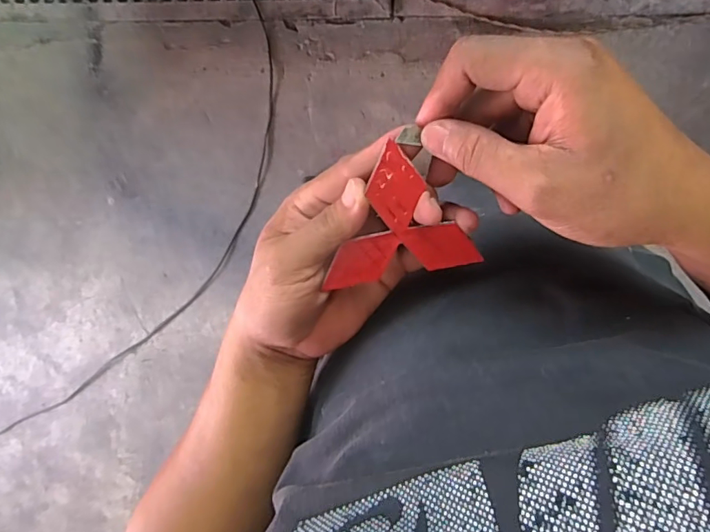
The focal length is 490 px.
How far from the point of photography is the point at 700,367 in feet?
0.72

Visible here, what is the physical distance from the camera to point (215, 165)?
56.82 inches

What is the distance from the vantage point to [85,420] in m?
1.75

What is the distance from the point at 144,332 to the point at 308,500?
1501 mm

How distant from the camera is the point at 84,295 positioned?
1.63 metres

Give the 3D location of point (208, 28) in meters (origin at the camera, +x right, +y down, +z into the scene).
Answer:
(-0.406, -0.669, 1.380)

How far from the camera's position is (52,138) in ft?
5.06

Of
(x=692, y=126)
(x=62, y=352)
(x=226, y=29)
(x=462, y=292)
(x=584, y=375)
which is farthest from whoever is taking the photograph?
(x=62, y=352)

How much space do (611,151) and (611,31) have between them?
129.5 cm

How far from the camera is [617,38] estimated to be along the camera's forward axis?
3.936ft

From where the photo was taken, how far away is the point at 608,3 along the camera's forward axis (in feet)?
3.89

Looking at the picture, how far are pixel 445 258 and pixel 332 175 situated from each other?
0.260 ft

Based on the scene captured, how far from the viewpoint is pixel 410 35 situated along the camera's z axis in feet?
4.24

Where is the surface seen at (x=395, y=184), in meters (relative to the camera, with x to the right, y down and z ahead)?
(0.022, -0.043, 0.254)

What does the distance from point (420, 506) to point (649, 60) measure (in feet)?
4.56

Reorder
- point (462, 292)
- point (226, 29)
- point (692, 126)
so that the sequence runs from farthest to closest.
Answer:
1. point (226, 29)
2. point (692, 126)
3. point (462, 292)

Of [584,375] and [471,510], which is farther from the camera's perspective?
[584,375]

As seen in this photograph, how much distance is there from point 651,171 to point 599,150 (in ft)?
0.08

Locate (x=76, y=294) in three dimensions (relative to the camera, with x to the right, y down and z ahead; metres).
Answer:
(-0.859, 0.080, 1.638)

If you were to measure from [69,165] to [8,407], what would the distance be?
0.89 m

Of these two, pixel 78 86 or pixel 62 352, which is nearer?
pixel 78 86

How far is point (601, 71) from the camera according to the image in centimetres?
18.8

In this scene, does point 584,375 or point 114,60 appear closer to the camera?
point 584,375
